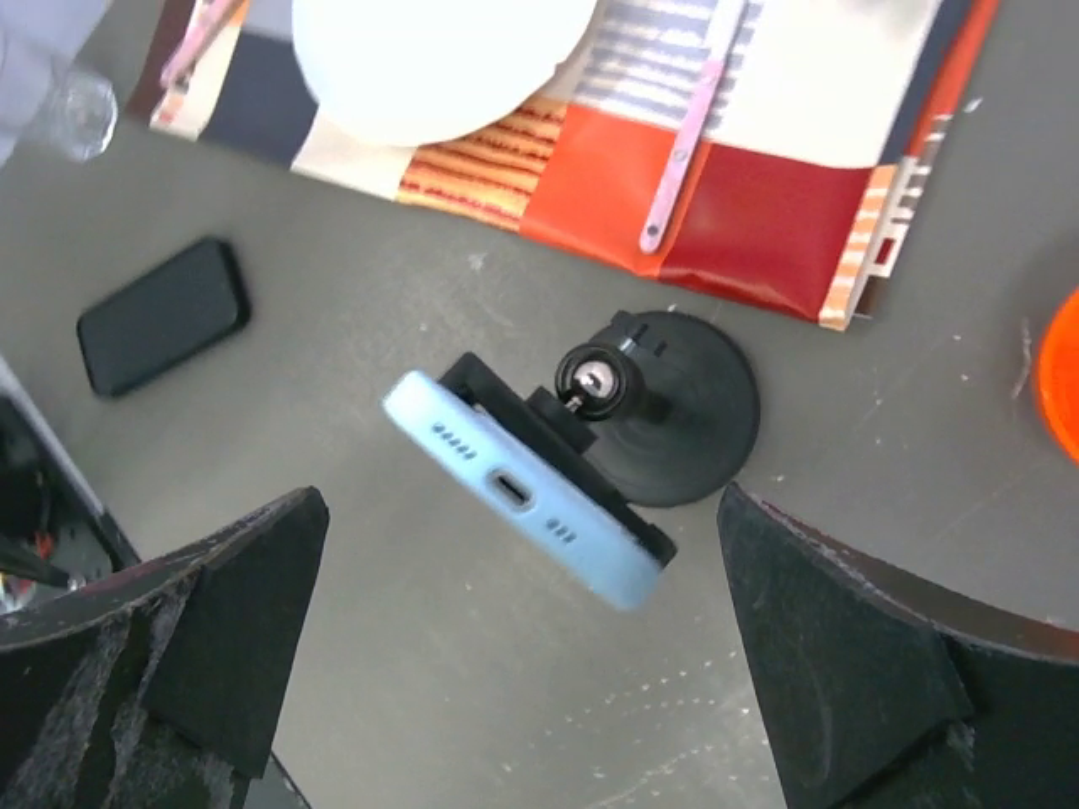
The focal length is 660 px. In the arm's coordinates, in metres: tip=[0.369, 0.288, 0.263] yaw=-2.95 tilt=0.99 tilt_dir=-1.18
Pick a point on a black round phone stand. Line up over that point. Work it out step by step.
Black round phone stand: pixel (676, 420)
Spot straight below the gripper: (522, 499)
Error right in the picture ≈ 0.017 m
Error up in the picture ≈ 0.033 m
Picture right, in the arm's axes = (cos(yaw), sin(yaw)) = (cos(-2.95), sin(-2.95)) = (-0.982, -0.190)
Picture up, in the arm's axes = (-sin(yaw), cos(yaw)) = (0.190, -0.982)
Move = error right × picture right + error up × picture up = 0.017 × (-0.982, -0.190) + 0.033 × (0.190, -0.982) = (-0.010, -0.036) m
Target = tip + move = (0.369, 0.288) + (-0.010, -0.036) = (0.359, 0.252) m
Length of the move = √((-0.010)² + (-0.036)²) = 0.037 m
Lined up already (within 0.02 m)? 0.037 ≥ 0.02, so no
